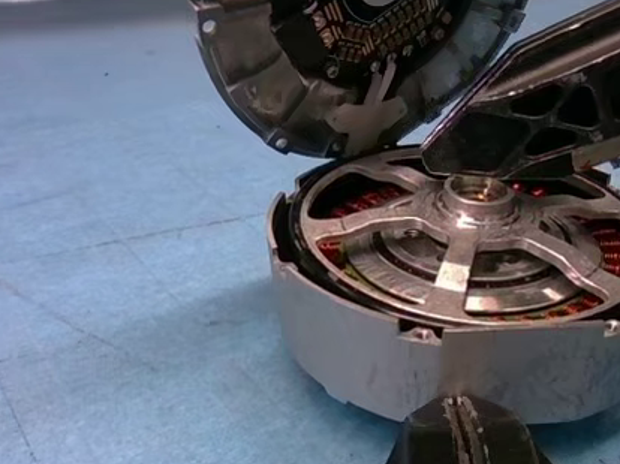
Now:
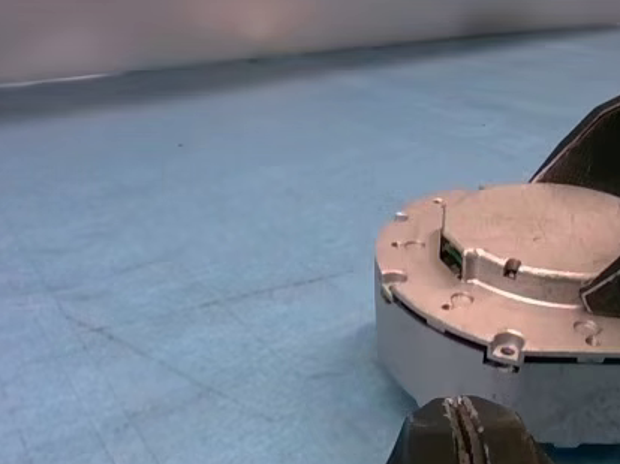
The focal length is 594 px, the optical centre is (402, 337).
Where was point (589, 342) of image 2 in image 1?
moved
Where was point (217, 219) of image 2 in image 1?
[132, 153]
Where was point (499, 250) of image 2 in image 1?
moved
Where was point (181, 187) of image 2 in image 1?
[97, 119]
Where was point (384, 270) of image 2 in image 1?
moved
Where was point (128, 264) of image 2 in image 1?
[22, 198]
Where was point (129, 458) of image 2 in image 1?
out of view
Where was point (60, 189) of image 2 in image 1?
out of view
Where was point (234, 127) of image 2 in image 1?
[166, 59]
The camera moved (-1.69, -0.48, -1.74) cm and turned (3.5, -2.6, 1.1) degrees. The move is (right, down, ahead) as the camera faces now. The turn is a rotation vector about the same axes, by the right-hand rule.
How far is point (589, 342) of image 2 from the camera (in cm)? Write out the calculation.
Same point in image 1: it moved, so can't triangulate
Estimated depth ≈ 12.4 cm
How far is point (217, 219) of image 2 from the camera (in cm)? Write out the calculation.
Same point in image 1: (132, 153)
Lens distortion: small
Corrected for the turn = (132, 153) rotated by (-3.5, 2.6, -1.1) degrees = (165, 200)
Parallax in x = 165 − 217 = -52 px
Pixels from centre = 165 − 402 = -237 px
Depth = (focal length × move right − pixels from centre × move ahead) / parallax = (594 × (-1.69) − (-237) × (-1.74)) / (-52) = (-1003.86 − 412.38) / (-52) = -1416.24 / (-52) = 27.2 cm
